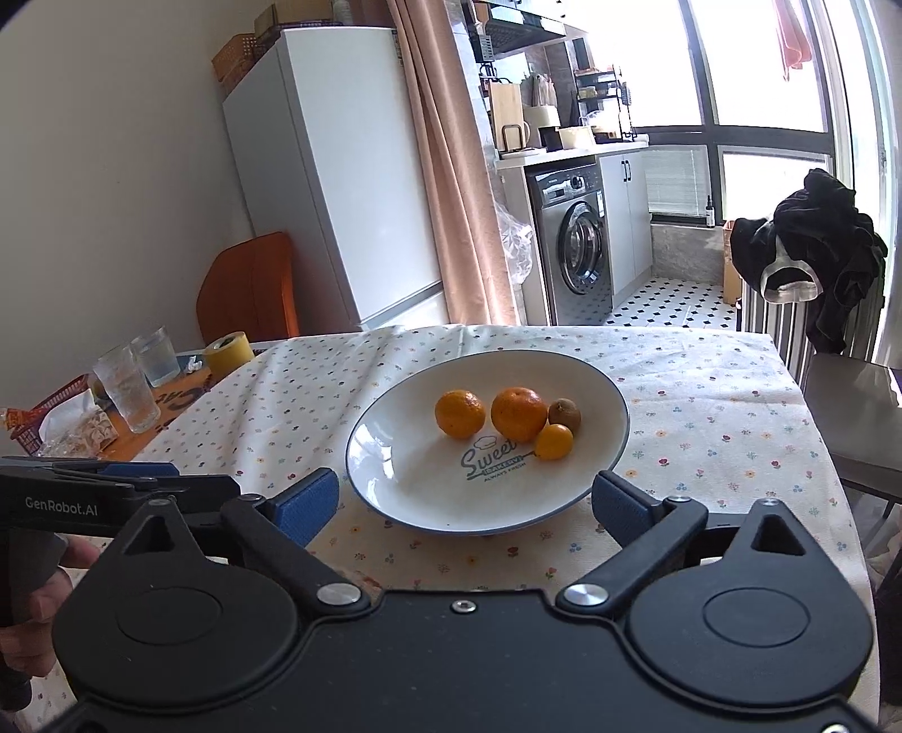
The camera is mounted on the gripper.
Input: If the yellow tape roll were picked up and set down at the white plate @ [394, 484], which way would it have moved across the image: left or right?
Output: right
Input: Which side is the yellow tape roll on compared to the small kumquat in the image, right or left?
Output: left
Input: Which vertical direction in the image is the yellow tape roll from the white plate @ [394, 484]? Answer up or down.
Output: up
Input: To bring the brown kiwi to the white plate @ [394, 484], is the motion to the right or to the left in the image?
Output: left
Input: If the gripper picked up the brown kiwi, would it bring it closer to the camera or farther from the camera to place it at the yellow tape roll?
Output: farther
Input: Is the gripper opening of 0.04 meters too narrow to fit around the small kumquat?
Output: no
